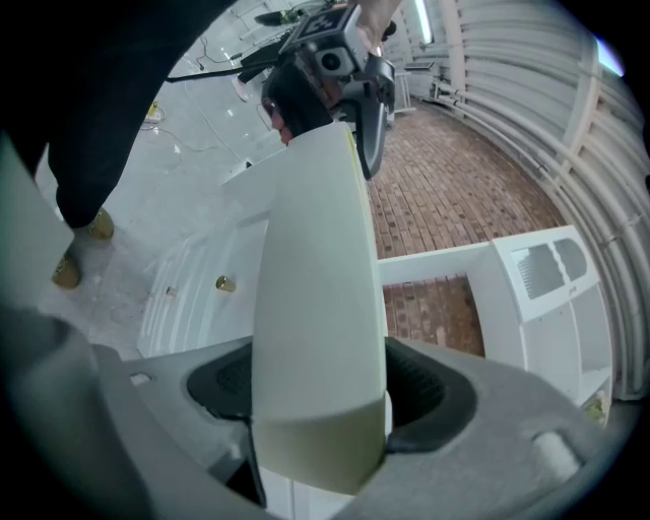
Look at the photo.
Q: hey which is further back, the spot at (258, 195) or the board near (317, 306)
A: My answer is the spot at (258, 195).
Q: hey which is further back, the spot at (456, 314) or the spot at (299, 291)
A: My answer is the spot at (456, 314).
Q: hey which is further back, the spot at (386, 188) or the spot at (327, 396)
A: My answer is the spot at (386, 188).
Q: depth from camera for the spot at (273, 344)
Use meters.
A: I'd estimate 0.080m.
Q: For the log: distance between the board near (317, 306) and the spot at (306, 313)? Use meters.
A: My estimate is 0.008m.
